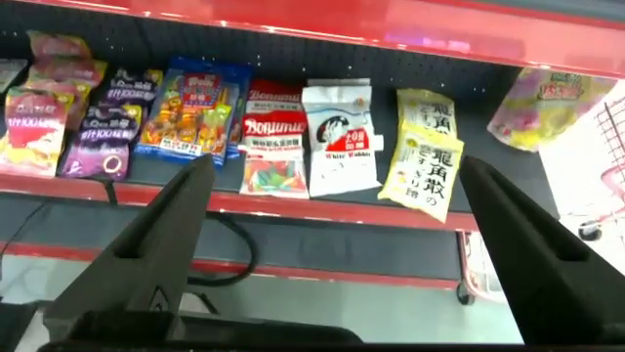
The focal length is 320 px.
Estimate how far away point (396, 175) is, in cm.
61.6
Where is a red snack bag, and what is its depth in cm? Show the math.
Position in the image: (274, 118)
Endpoints: (242, 140), (301, 138)
Apparent size = sqrt((301 - 242)^2 + (140 - 138)^2) = 59 px
True size: about 11.1 cm
Distance from the camera = focal length * true size / apparent size = 320 * 11.1 / 59 = 60.2 cm
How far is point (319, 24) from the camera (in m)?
0.24
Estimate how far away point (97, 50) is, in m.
0.68
